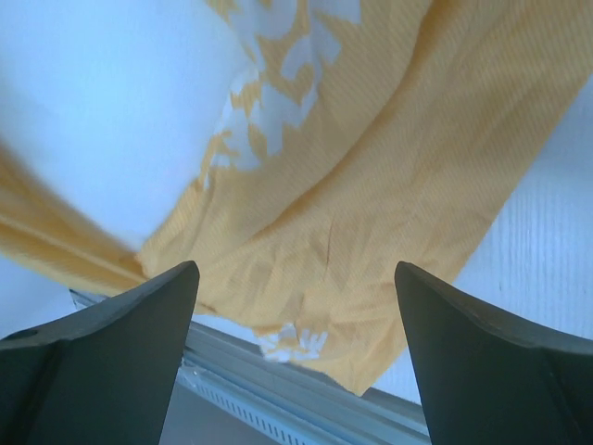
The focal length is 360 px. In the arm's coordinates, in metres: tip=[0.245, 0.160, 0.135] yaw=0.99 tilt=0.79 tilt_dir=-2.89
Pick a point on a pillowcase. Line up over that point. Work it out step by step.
Pillowcase: pixel (389, 167)
Going straight down, the gripper lands at: (393, 204)
Error right in the image ≈ -0.001 m
Error up in the image ≈ 0.026 m
Image right, in the arm's axes = (cos(yaw), sin(yaw)) = (cos(0.99), sin(0.99)) = (0.549, 0.836)
Image up, in the arm's axes = (-sin(yaw), cos(yaw)) = (-0.836, 0.549)
Move = error right * image right + error up * image up = -0.001 * (0.549, 0.836) + 0.026 * (-0.836, 0.549) = (-0.022, 0.013) m
Target = tip + move = (0.245, 0.160) + (-0.022, 0.013) = (0.223, 0.173) m
Length of the move = sqrt((-0.022)^2 + 0.013^2) = 0.026 m
Lined up already (within 0.02 m)? 0.026 >= 0.02, so no
